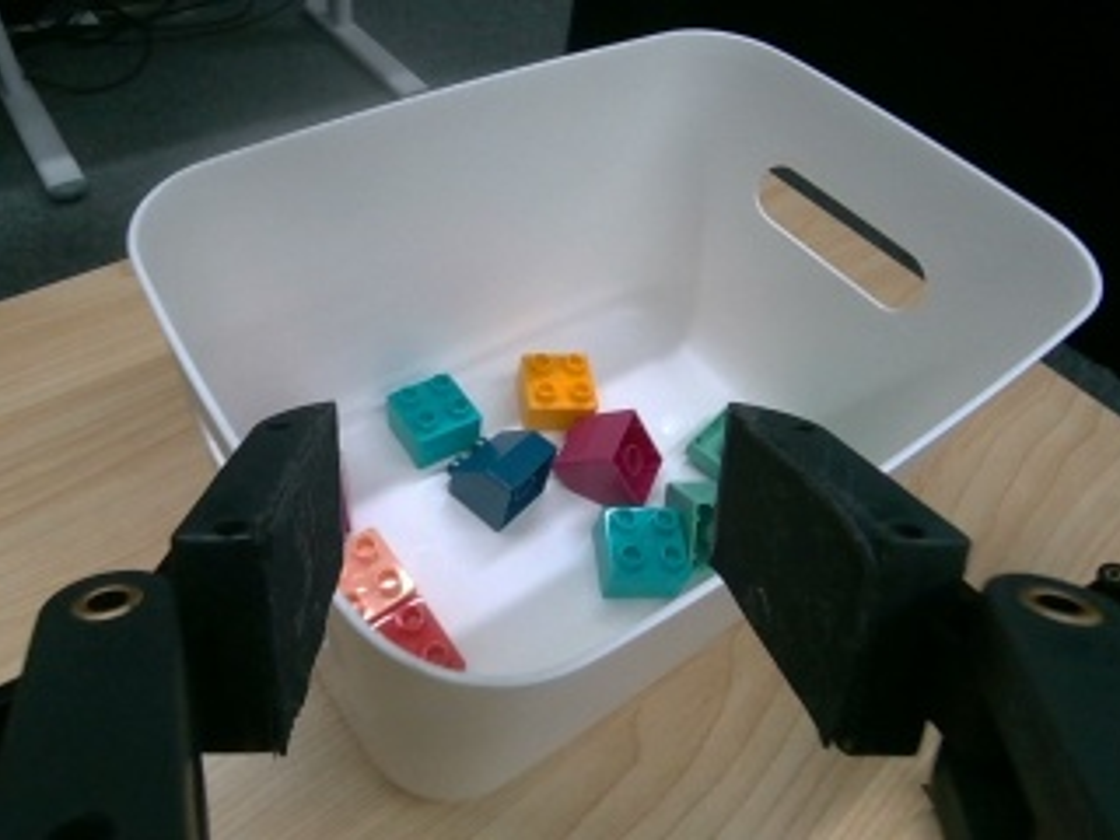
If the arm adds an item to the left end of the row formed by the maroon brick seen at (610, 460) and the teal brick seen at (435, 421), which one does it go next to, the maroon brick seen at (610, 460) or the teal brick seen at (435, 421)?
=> the teal brick
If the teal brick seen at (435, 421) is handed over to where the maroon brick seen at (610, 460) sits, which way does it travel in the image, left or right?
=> right
